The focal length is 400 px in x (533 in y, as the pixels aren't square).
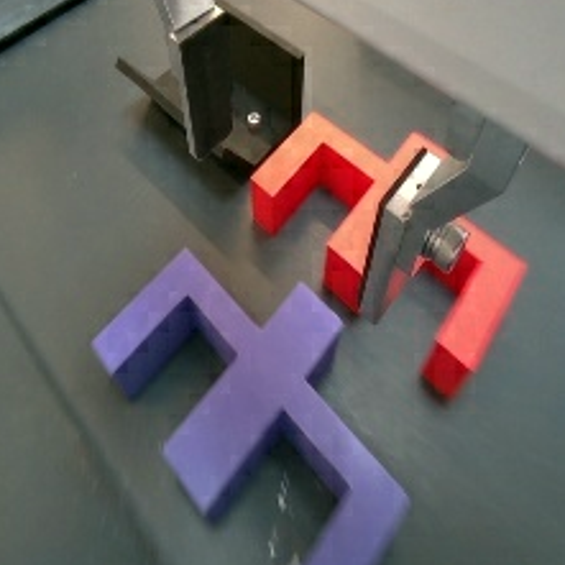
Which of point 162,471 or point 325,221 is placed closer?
point 162,471

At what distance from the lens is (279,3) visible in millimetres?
410

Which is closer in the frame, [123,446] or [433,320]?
[123,446]

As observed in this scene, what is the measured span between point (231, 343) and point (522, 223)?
0.218m

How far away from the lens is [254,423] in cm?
19.2

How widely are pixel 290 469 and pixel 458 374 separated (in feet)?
0.318

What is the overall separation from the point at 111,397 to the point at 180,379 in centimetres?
4.1

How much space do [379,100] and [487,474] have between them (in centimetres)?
23.4

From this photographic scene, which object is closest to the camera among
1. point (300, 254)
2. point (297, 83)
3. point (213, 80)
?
point (213, 80)

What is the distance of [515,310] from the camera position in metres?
0.257

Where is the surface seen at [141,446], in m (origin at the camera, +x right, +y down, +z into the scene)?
(-0.078, 0.068, 0.216)

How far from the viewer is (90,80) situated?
355 millimetres

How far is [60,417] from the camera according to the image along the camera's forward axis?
21.1 centimetres

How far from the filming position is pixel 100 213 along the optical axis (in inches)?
11.30

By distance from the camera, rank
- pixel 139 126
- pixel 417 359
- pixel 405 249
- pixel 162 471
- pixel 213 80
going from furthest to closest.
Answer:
1. pixel 139 126
2. pixel 417 359
3. pixel 162 471
4. pixel 213 80
5. pixel 405 249

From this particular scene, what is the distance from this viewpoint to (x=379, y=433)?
22.2 cm

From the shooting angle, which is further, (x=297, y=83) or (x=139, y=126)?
(x=139, y=126)

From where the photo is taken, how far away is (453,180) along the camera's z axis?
0.098m

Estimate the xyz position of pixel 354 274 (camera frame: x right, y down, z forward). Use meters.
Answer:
(0.041, -0.003, 0.235)

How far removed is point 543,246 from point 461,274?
74mm

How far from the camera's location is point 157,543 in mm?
195

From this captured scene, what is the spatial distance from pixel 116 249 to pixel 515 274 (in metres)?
0.252

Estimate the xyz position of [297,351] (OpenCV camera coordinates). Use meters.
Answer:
(0.008, 0.027, 0.209)
